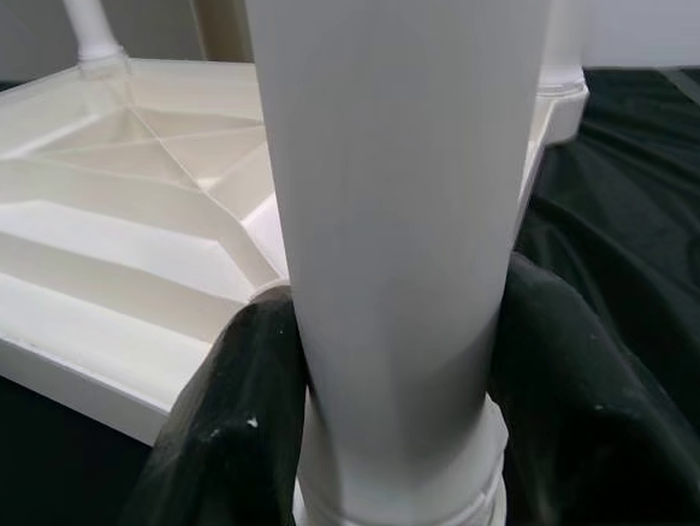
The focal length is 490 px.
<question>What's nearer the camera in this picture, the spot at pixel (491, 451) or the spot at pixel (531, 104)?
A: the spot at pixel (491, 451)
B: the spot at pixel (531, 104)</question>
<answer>B</answer>
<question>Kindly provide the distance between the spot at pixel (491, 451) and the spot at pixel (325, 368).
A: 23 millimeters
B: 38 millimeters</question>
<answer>B</answer>
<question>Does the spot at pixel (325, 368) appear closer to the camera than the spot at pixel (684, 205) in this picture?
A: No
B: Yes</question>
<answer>B</answer>
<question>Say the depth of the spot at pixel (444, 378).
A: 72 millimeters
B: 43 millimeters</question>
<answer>A</answer>
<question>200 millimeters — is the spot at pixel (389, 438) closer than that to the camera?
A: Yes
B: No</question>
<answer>A</answer>
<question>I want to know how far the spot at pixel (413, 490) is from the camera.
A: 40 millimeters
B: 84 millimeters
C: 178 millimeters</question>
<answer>B</answer>
